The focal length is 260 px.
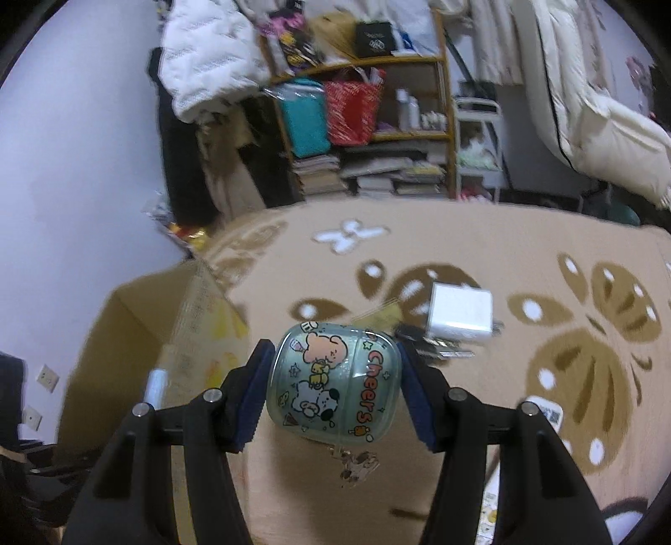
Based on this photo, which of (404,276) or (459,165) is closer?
(404,276)

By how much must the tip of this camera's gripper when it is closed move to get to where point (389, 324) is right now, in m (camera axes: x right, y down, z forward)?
(0.052, 0.009, 0.120)

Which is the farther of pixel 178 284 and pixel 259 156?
pixel 259 156

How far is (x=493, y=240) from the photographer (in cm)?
32.4

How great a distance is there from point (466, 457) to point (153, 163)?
1.304 m

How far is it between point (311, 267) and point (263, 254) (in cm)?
10.5

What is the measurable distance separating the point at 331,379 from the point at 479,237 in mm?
330

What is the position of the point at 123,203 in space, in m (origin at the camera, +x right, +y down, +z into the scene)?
(-0.884, -0.312, 0.778)

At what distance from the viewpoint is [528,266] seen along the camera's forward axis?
272 mm

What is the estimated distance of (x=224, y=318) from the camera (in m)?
0.226

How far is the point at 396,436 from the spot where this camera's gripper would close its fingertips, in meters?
0.112

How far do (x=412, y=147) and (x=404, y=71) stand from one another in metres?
0.377

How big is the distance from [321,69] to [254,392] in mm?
1048

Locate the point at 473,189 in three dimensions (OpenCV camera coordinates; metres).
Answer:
(0.650, -0.421, 1.049)

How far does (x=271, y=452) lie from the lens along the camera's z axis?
0.584 ft

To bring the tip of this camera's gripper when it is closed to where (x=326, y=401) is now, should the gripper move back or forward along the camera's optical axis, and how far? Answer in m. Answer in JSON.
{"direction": "back", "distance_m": 0.035}

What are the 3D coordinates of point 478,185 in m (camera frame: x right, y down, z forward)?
(0.697, -0.451, 1.070)

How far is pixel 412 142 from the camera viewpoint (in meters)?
0.932

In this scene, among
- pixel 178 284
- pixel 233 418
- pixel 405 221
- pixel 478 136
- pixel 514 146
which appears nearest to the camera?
pixel 233 418

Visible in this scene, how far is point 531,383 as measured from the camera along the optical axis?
172mm

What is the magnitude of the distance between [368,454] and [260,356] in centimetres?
13.8

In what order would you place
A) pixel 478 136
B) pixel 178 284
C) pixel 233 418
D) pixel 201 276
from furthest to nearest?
pixel 478 136 > pixel 178 284 > pixel 201 276 > pixel 233 418

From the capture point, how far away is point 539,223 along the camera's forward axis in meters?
0.335

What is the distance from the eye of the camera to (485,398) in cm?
17.8

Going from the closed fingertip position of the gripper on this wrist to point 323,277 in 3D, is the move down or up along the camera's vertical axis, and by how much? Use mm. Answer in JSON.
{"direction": "up", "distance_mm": 38}

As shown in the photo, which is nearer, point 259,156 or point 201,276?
point 201,276

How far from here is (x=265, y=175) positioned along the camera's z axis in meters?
1.054
